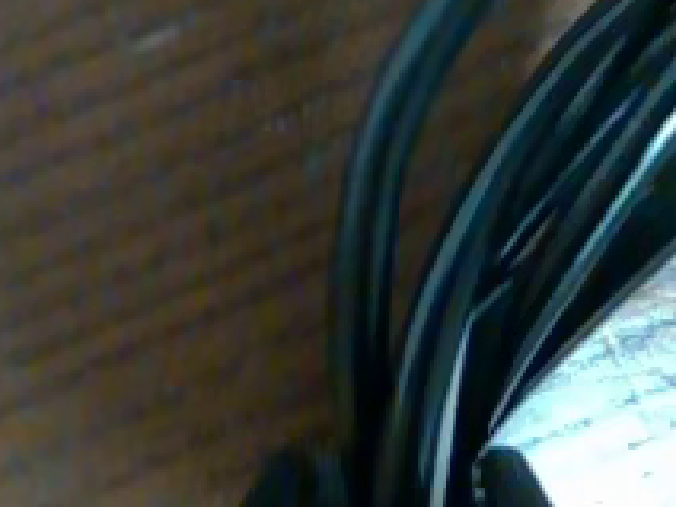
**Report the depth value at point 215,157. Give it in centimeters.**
9.3 cm

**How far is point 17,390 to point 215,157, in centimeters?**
2.8 cm

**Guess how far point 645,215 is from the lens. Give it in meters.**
0.085 m

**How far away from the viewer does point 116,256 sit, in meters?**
0.095 m

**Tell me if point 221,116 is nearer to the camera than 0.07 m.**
no

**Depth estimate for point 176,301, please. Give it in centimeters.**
9.7 cm

